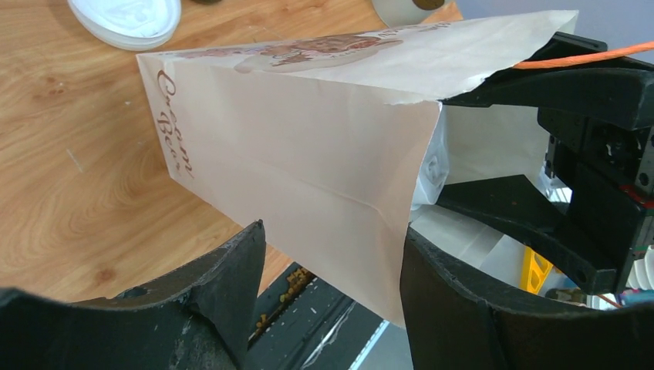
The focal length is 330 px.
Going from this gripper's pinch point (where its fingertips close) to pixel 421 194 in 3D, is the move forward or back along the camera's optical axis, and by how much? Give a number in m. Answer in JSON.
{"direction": "forward", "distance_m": 0.089}

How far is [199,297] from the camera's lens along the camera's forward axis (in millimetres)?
72

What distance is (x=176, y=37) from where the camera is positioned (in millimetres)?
354

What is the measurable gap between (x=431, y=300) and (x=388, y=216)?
0.04 metres

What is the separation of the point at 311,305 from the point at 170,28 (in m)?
0.34

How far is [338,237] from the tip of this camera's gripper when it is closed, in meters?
0.01

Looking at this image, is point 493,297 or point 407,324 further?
point 407,324

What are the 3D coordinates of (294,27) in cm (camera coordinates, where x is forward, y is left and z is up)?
(44.4, 5.2, 21.5)

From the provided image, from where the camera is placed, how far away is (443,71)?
0.396 ft

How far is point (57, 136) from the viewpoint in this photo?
0.28m

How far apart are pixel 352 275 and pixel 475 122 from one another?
6.33 inches

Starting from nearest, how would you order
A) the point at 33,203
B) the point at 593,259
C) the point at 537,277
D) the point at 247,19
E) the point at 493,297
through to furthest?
the point at 493,297 < the point at 593,259 < the point at 33,203 < the point at 247,19 < the point at 537,277

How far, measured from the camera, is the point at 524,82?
0.17m

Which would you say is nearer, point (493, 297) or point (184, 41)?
point (493, 297)

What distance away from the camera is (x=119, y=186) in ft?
1.01

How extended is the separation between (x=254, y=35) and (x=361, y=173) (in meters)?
0.35

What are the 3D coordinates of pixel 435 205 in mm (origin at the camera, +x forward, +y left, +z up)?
(254, -78, -13)

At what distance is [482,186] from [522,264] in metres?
0.54

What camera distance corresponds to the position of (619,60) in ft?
0.46

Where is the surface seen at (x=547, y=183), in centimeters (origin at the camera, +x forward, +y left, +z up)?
(24.5, -15.9, 0.3)

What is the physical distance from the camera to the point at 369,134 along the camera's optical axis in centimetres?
12.2

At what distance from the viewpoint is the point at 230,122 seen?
0.19 metres

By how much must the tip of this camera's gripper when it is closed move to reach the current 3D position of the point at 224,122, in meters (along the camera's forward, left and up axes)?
(0.044, 0.062, 0.056)

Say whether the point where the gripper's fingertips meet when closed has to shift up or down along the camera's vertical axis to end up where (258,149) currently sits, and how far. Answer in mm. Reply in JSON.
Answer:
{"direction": "up", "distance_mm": 38}

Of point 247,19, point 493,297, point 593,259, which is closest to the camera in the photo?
point 493,297

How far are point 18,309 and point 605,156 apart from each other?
0.24 m

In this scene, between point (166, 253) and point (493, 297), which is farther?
point (166, 253)
